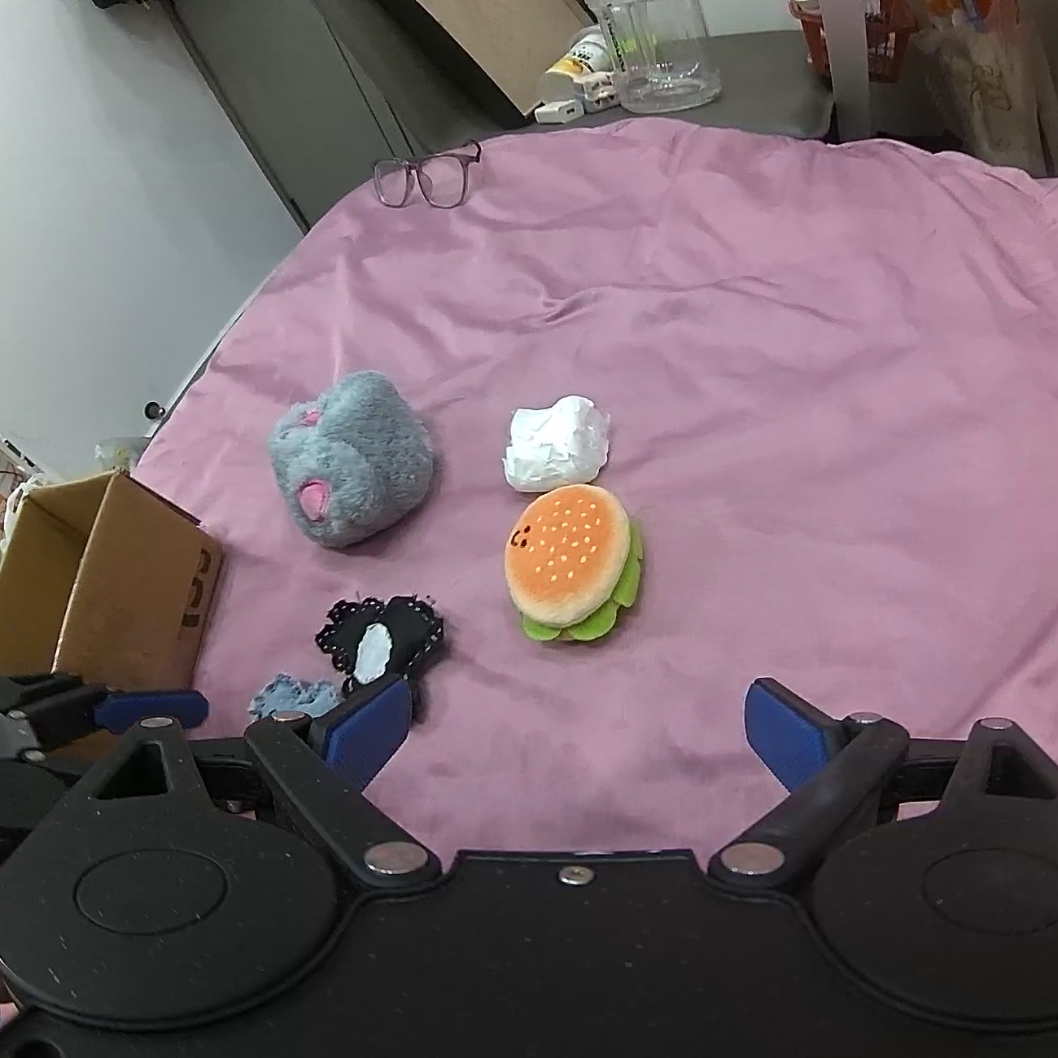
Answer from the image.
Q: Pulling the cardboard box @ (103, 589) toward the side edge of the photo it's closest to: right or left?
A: Left.
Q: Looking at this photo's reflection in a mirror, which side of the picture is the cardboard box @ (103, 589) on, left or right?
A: Right.
